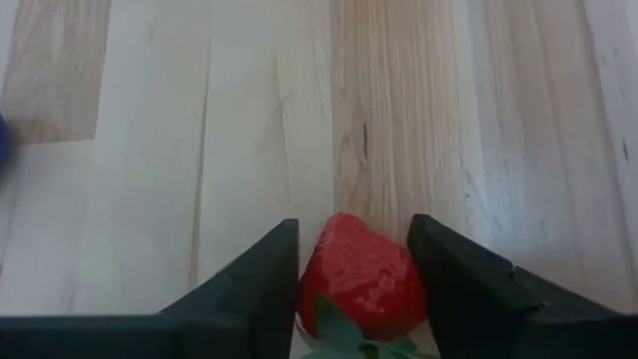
gripper tip distance to the red strawberry at (361, 271) (centimeters): 2.3
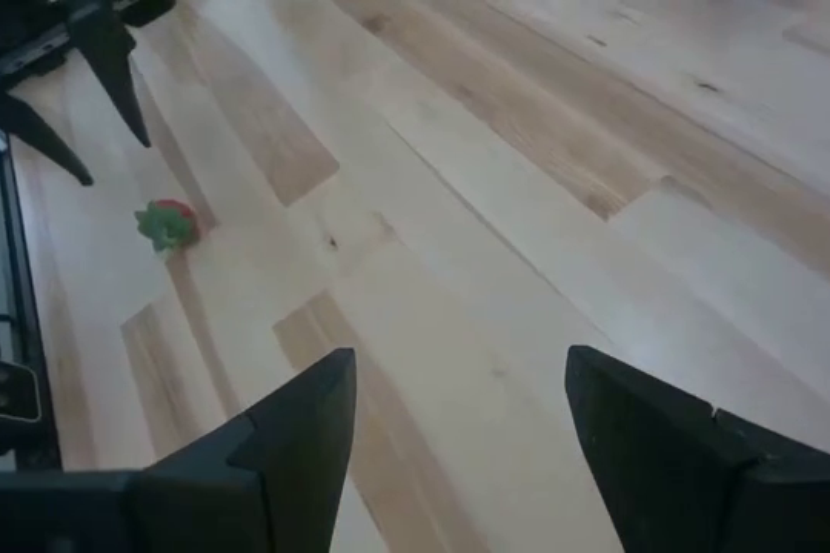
gripper tip distance to the strawberry at (165, 221) (centimeters): 27.8
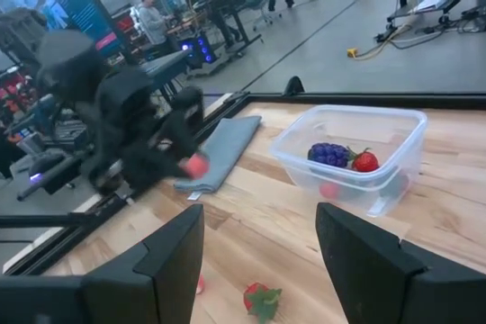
gripper tip distance to the red toy strawberry at (261, 297) (centimeters): 23.7
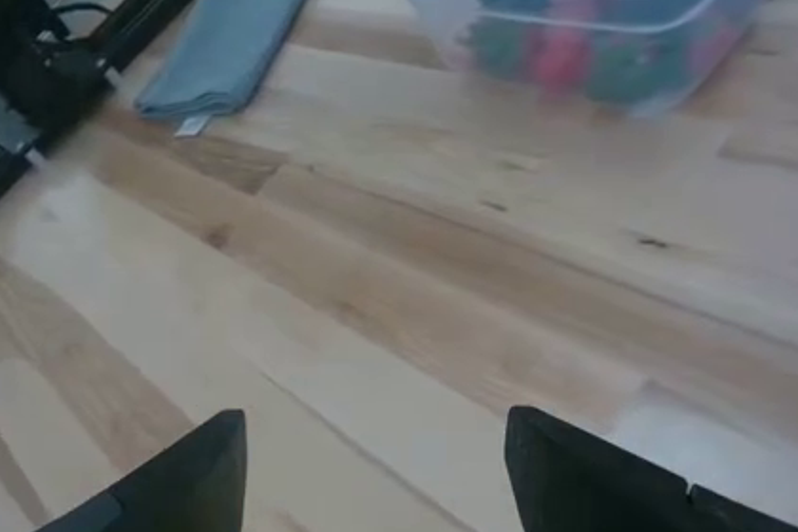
gripper tip distance to the tupperware at (624, 42) (centimeters): 24.8
